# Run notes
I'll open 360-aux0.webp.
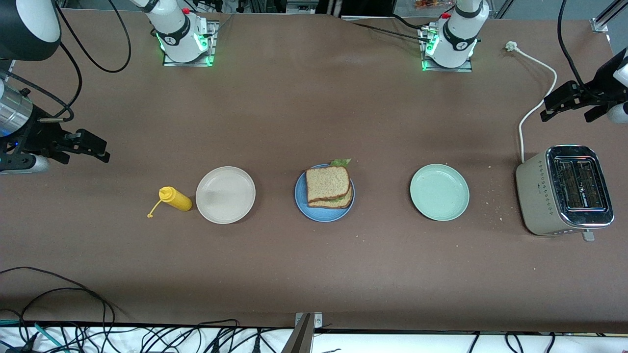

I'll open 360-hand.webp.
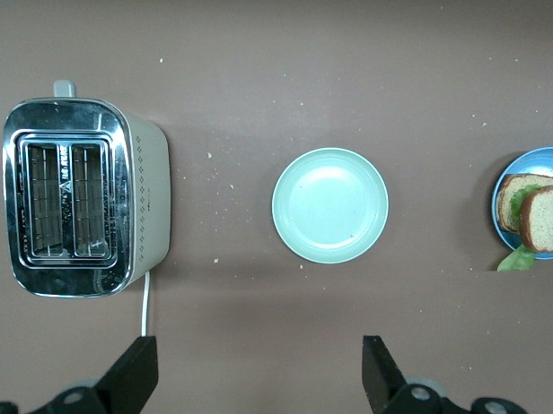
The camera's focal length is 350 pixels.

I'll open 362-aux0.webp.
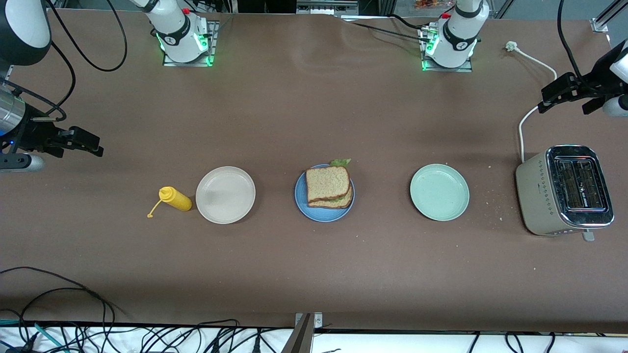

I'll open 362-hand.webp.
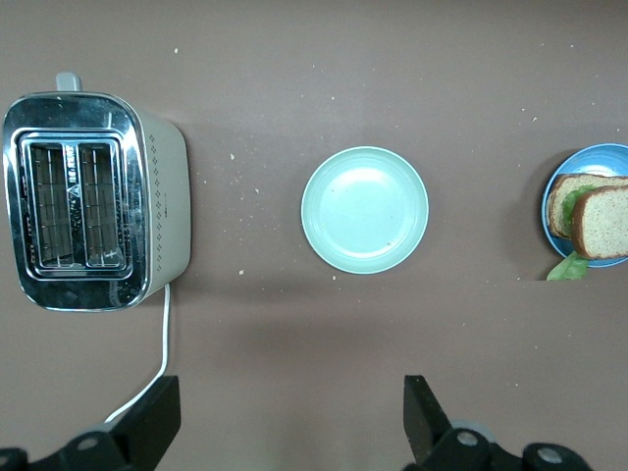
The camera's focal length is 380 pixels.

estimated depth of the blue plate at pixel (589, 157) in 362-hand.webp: 606 millimetres
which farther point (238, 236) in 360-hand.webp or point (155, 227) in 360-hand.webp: point (238, 236) in 360-hand.webp
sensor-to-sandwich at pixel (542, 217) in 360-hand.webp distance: 544 millimetres
